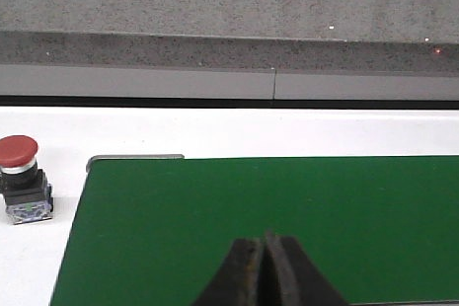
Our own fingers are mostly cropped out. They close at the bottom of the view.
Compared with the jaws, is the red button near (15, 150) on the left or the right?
Left
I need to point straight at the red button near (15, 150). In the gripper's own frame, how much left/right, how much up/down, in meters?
0.199 meters left, 0.064 meters down
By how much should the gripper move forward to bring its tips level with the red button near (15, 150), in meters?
0.289 meters
